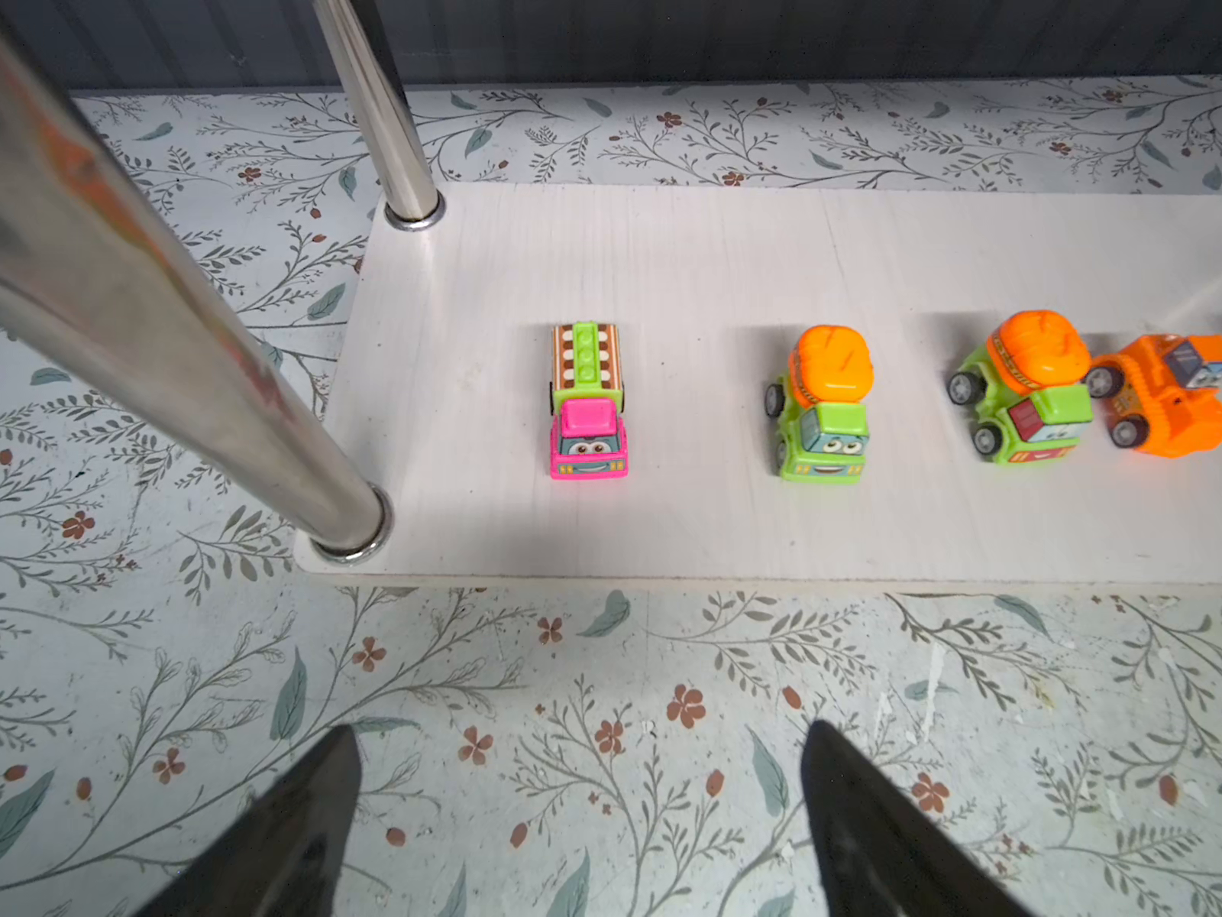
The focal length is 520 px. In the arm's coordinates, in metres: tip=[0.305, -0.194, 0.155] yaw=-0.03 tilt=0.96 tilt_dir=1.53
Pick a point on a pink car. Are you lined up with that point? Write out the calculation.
Pink car: pixel (586, 441)
Going straight down, the gripper lands at: (570, 756)
Offset right in the picture ~ 0.005 m
Offset up in the picture ~ 0.092 m
Picture right, in the arm's axes = (cos(yaw), sin(yaw)) = (cos(-0.03), sin(-0.03)) = (1.000, -0.030)
Picture up, in the arm's axes = (-sin(yaw), cos(yaw)) = (0.030, 1.000)
Move = offset right * picture right + offset up * picture up = 0.005 * (1.000, -0.030) + 0.092 * (0.030, 1.000) = (0.008, 0.092) m
Target = tip + move = (0.305, -0.194) + (0.008, 0.092) = (0.313, -0.102) m
Length of the move = sqrt(0.008**2 + 0.092**2) = 0.092 m
Lined up (within 0.02 m)? 0.092 >= 0.02, so no
